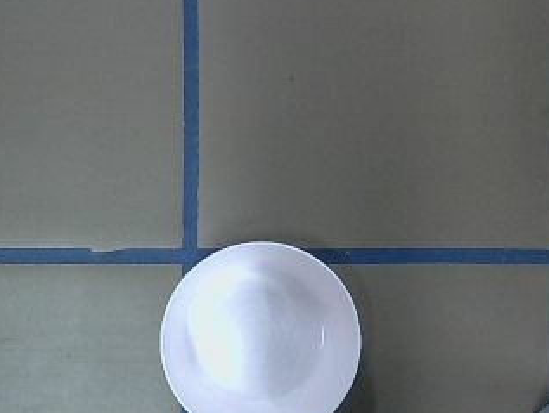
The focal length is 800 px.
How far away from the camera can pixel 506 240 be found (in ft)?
1.74

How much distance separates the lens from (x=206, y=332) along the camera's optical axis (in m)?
0.51

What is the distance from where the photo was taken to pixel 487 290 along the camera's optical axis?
1.734 feet

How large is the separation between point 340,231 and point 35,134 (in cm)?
20.7

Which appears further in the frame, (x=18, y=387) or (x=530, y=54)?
(x=530, y=54)

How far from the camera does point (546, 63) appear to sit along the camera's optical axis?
53.9cm

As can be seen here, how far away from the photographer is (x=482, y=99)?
0.54 meters

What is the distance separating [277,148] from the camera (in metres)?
0.53

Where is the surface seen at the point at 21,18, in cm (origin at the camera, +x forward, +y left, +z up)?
(51.9, 16.3, 12.1)

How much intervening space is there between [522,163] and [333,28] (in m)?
0.15

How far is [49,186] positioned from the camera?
0.51 meters

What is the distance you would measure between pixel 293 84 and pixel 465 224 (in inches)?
5.63

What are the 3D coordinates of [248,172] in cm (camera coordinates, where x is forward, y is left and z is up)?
(52.3, 1.7, 2.2)

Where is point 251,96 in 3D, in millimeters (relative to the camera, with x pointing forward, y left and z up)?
(526, 15, 71)

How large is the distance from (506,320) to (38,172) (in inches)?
12.50

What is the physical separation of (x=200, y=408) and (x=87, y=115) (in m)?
0.20

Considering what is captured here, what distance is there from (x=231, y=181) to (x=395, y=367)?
16.1 centimetres

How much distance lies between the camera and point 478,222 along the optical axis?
1.741 ft

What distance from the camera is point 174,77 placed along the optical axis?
52.3 centimetres
